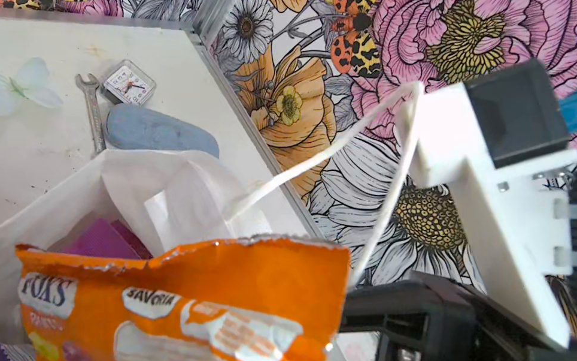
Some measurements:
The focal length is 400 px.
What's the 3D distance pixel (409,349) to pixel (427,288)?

Roughly 1.2 in in a straight line.

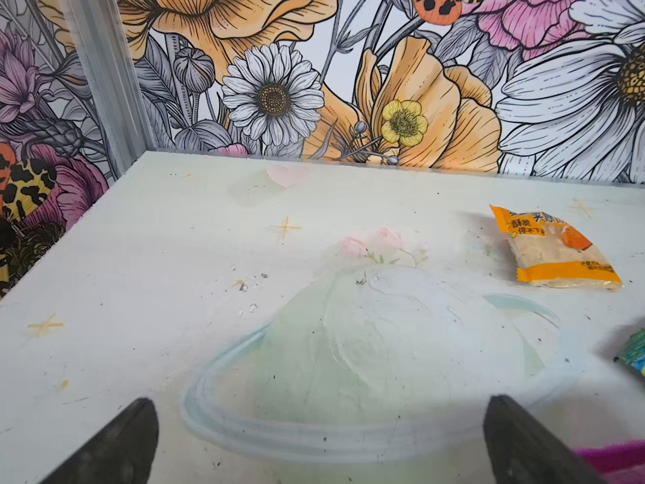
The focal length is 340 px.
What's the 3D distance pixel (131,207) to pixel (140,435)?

Roughly 12.2 in in a straight line.

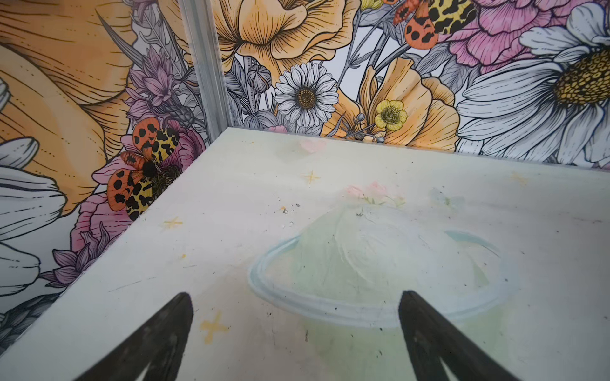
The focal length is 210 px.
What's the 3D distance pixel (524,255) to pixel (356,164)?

Roughly 8.7 in in a straight line.

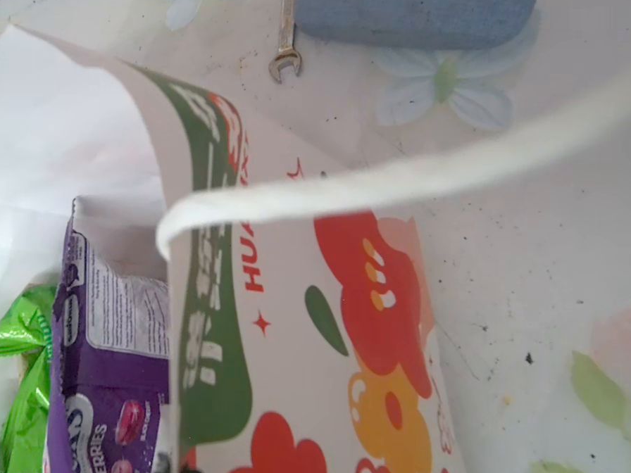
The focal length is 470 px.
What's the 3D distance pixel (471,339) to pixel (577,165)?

Roughly 4.8 in in a straight line.

